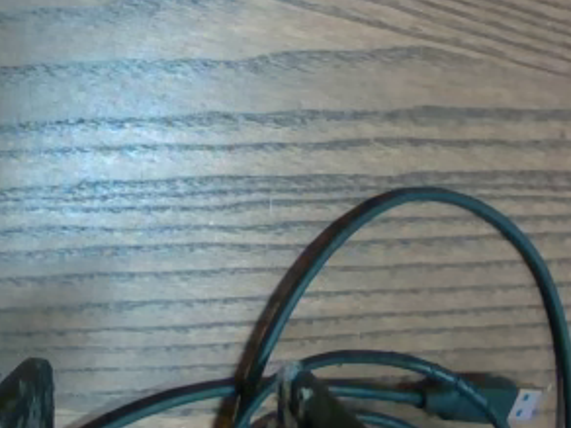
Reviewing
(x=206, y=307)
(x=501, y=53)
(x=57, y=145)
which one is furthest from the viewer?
(x=501, y=53)

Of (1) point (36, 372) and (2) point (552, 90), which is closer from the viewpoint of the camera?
(1) point (36, 372)

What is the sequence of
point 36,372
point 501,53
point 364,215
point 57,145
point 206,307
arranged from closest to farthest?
1. point 36,372
2. point 57,145
3. point 206,307
4. point 364,215
5. point 501,53

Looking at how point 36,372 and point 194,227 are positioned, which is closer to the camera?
point 36,372

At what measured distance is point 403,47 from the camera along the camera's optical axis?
0.20 meters

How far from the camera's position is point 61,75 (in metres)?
0.16

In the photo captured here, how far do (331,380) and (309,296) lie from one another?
0.03 metres

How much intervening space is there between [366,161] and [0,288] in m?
0.11

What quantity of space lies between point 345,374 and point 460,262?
0.177 feet

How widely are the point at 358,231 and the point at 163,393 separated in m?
0.08

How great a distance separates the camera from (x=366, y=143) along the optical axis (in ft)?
0.66

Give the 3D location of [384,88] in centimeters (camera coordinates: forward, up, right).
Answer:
(20.3, 3.9, 3.0)

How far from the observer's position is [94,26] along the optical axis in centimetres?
15.9

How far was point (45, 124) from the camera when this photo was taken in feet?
0.51

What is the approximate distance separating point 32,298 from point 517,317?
0.16 m

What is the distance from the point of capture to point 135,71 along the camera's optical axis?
166mm

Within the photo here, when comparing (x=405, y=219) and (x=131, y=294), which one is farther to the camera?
(x=405, y=219)

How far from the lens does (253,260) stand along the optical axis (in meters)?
0.19

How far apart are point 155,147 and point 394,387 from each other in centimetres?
10.8

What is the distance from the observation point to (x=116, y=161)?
0.540ft

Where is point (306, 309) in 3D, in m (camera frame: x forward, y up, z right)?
(0.195, -0.028, 0.005)

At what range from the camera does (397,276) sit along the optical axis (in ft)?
0.69

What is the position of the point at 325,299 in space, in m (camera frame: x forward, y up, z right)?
(0.198, -0.025, 0.011)
